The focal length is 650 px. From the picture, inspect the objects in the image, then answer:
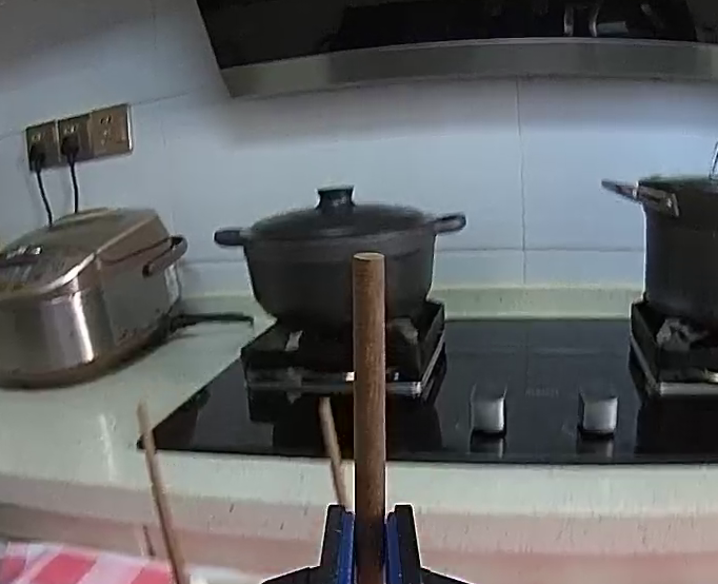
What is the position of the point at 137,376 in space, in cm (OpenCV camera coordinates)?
(-30.6, 11.2, 85.5)

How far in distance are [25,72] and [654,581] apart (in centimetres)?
134.0

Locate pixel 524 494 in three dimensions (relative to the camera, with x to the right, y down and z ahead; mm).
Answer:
(131, 158, 483)

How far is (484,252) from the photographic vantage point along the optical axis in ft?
3.370

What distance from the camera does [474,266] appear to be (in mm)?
1037

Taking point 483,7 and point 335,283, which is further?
point 483,7

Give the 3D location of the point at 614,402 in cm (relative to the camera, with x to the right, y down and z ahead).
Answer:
(22.7, 9.4, 54.0)

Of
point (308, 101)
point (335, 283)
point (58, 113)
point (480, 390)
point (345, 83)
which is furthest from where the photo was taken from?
point (58, 113)

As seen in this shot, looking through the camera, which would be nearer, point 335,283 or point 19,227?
point 335,283

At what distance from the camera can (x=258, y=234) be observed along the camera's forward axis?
2.420 feet

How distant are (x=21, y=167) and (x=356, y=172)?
706 millimetres

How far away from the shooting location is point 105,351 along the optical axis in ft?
2.806

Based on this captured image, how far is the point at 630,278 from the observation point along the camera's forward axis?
3.218 feet

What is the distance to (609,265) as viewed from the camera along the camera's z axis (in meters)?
0.984

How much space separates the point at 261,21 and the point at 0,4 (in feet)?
2.294

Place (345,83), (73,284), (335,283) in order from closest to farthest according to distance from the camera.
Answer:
1. (335,283)
2. (73,284)
3. (345,83)

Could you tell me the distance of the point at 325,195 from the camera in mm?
770

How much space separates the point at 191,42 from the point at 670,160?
2.681 feet

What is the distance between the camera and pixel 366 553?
0.383 feet

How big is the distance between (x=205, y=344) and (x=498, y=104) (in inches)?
22.95

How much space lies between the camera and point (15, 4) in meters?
1.118

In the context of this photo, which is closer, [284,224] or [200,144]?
[284,224]

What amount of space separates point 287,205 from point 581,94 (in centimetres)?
51.1
